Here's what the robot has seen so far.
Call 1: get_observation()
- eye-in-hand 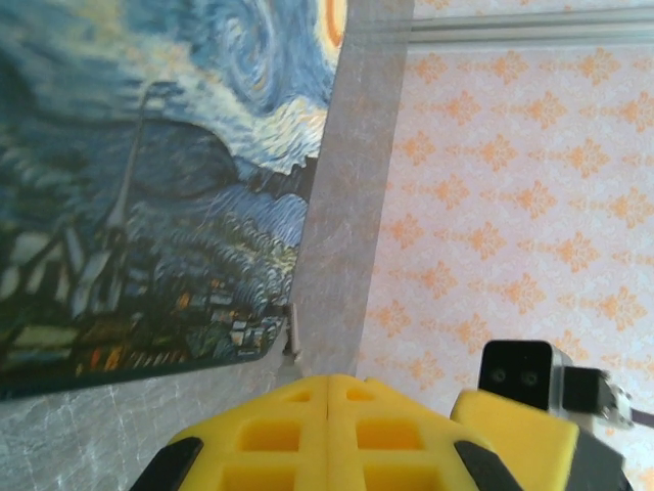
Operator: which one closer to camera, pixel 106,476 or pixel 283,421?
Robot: Pixel 283,421.
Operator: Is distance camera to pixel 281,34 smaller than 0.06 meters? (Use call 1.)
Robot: No.
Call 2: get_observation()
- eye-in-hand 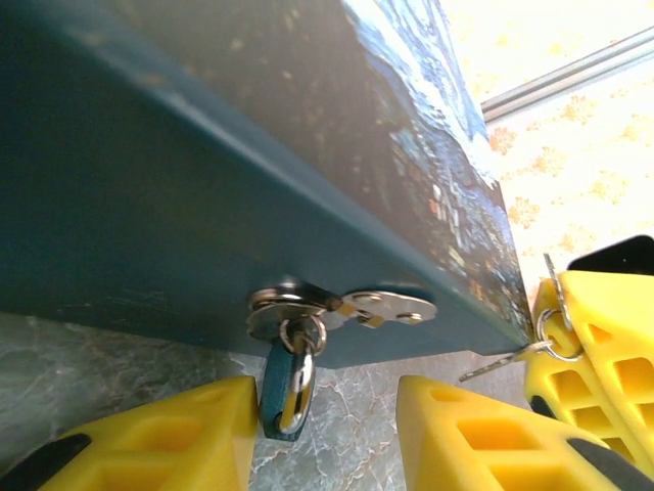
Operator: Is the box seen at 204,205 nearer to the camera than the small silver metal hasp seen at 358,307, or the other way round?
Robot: The box.
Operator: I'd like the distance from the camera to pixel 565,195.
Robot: 0.635 meters.
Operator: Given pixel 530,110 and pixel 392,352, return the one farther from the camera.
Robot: Pixel 530,110.
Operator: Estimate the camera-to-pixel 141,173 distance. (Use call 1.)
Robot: 0.062 meters.
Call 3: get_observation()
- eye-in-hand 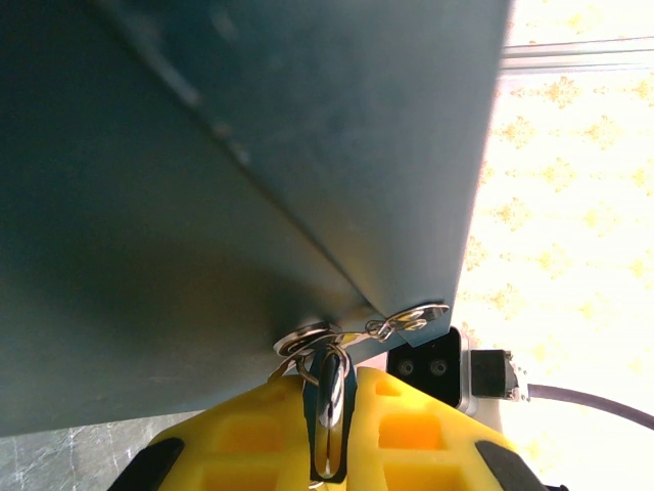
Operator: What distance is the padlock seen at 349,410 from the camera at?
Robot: 0.073 meters.
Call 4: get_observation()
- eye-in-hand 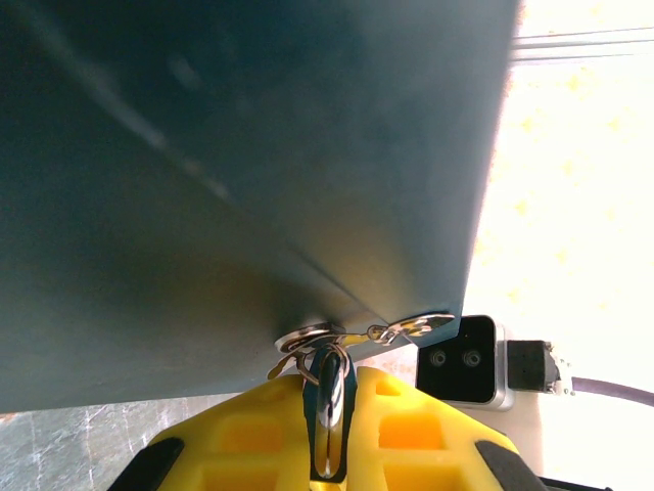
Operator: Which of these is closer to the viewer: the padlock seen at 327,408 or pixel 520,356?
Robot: The padlock seen at 327,408.
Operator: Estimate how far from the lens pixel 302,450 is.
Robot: 0.060 meters.
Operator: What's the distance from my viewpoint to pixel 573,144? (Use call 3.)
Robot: 0.647 meters.
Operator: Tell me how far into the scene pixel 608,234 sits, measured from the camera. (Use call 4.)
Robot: 0.603 meters.
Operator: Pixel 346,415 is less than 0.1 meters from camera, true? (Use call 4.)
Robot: Yes.
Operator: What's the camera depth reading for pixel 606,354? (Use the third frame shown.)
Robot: 0.585 meters.
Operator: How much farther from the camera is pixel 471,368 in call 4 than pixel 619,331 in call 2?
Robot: 0.083 meters.
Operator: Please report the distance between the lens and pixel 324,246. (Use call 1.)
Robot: 0.382 meters.
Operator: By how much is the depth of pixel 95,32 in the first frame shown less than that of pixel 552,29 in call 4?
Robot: 0.585 meters.
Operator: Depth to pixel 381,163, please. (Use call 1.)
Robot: 0.560 meters.
